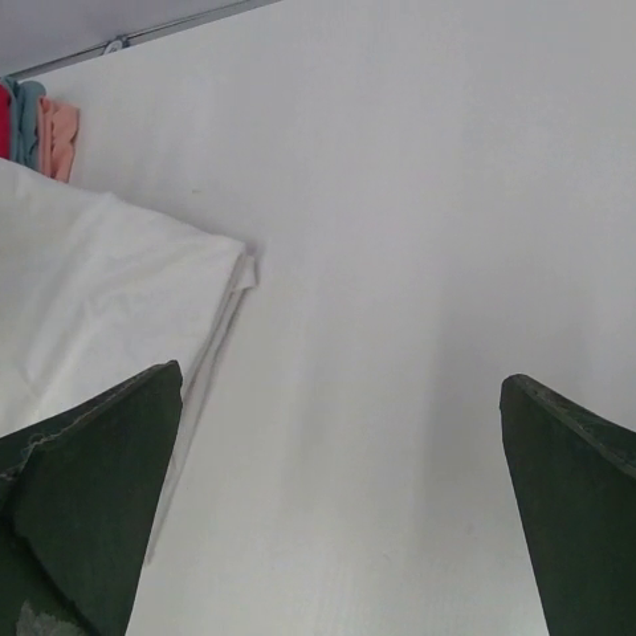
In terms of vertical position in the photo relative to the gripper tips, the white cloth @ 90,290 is further up.
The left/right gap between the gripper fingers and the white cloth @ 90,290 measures 0.187 metres left.
